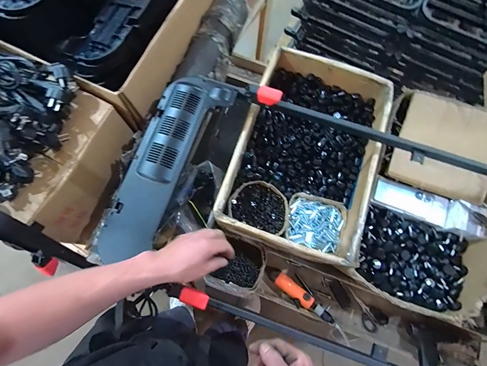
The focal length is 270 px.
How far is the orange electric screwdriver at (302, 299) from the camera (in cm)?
74.9
